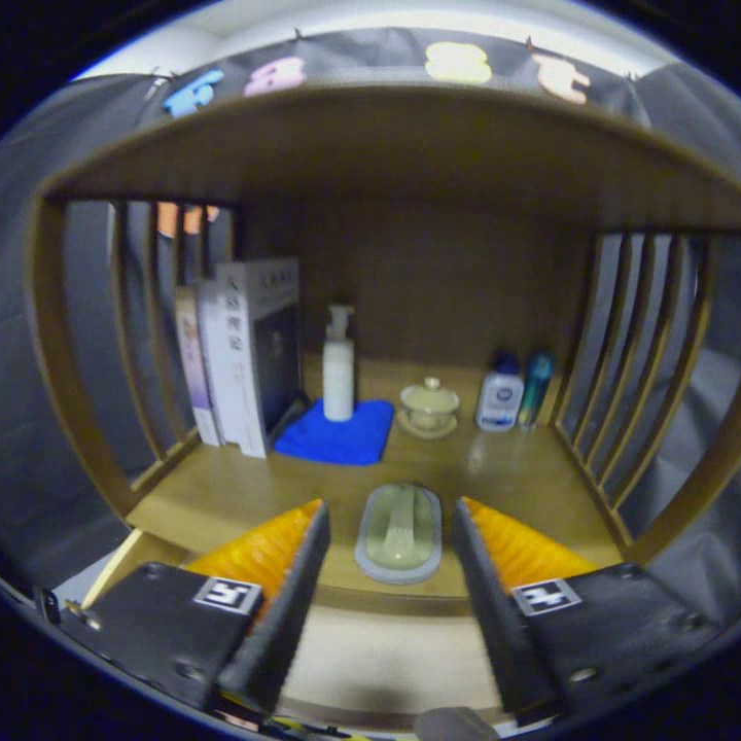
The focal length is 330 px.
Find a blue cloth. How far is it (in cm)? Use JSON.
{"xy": [346, 444], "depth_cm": 41.3}
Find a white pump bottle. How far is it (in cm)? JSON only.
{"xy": [337, 353], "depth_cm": 45.1}
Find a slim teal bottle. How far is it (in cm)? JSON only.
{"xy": [542, 363], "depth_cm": 44.5}
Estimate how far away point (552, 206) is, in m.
0.288
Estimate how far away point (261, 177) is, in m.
0.242
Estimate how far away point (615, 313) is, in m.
0.328
